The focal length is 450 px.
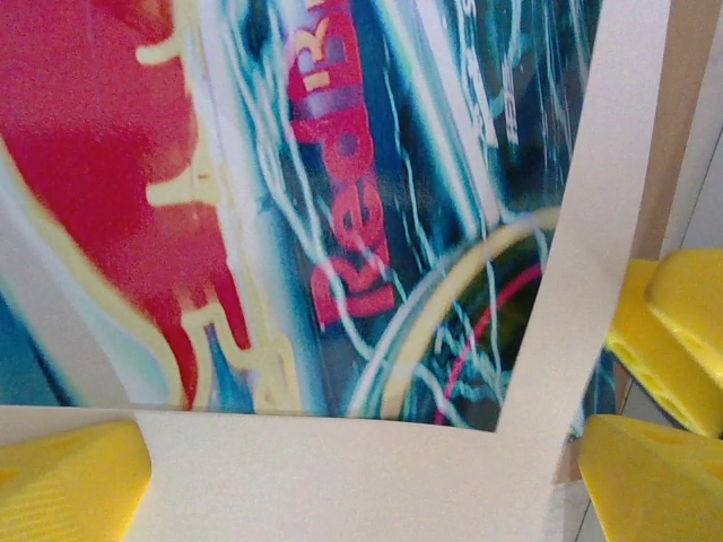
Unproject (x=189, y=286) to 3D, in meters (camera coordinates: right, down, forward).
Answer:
(-0.034, 0.003, 0.092)

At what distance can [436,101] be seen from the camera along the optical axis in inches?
4.69

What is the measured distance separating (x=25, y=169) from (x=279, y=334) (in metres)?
0.058

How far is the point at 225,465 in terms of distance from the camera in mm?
103

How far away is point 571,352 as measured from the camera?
149mm

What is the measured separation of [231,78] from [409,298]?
71 mm

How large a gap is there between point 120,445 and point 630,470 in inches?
3.75

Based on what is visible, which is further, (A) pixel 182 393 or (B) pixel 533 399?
(B) pixel 533 399

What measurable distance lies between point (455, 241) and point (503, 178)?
0.087 feet

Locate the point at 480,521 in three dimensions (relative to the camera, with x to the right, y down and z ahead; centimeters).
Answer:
(4.4, 8.7, 15.3)

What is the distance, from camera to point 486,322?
14.4 cm

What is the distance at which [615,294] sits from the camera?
0.141 metres

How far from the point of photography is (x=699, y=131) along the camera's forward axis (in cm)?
21.1

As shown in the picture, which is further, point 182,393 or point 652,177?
point 652,177

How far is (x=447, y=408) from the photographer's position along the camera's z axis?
0.459ft

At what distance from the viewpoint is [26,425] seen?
3.17 inches

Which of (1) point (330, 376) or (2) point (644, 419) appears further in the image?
(2) point (644, 419)
